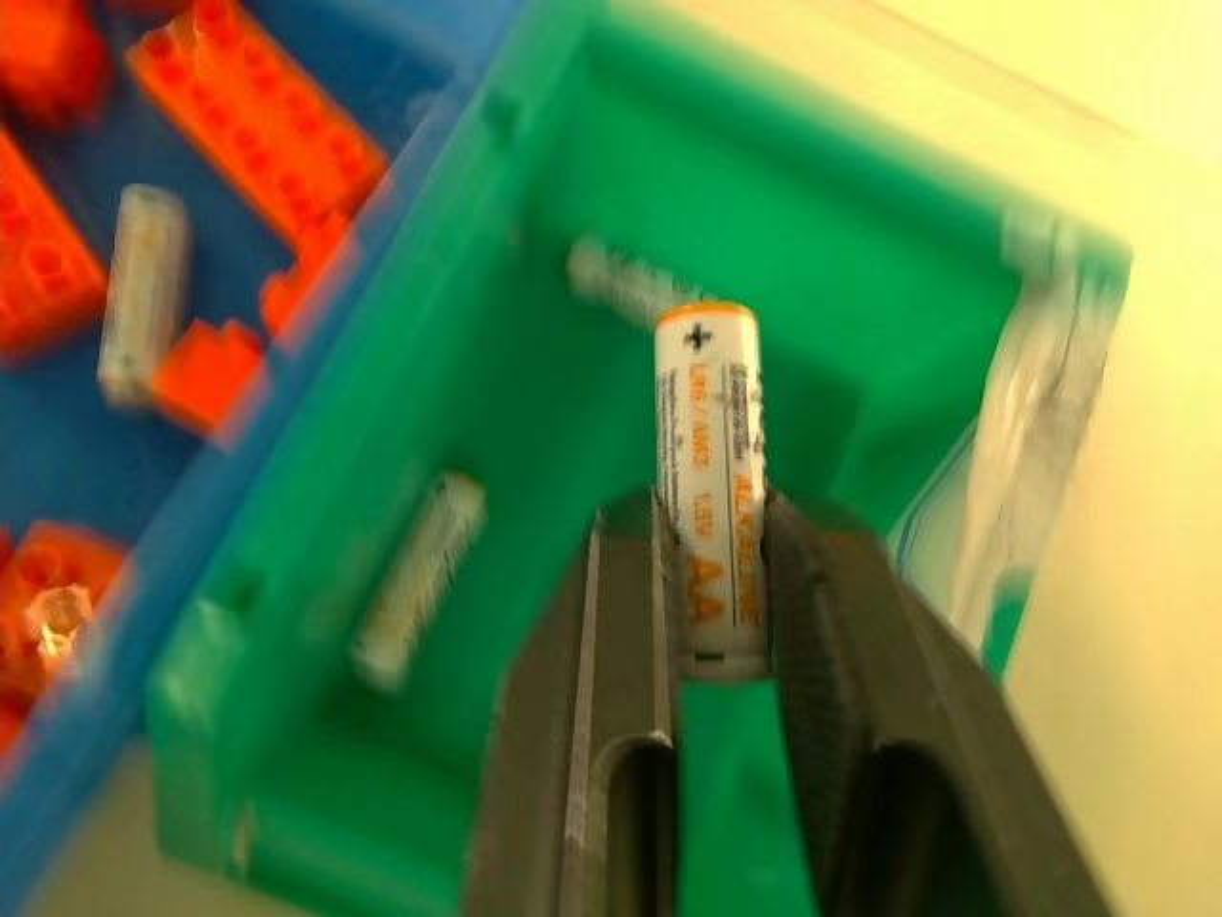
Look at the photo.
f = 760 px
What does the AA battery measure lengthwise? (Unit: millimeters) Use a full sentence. The object referred to as the AA battery is roughly 48 millimeters long.
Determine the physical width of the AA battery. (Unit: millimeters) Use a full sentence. The width of the AA battery is 13 millimeters.
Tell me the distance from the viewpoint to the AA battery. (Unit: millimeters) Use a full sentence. The distance between the lens and the AA battery is 90 millimeters.
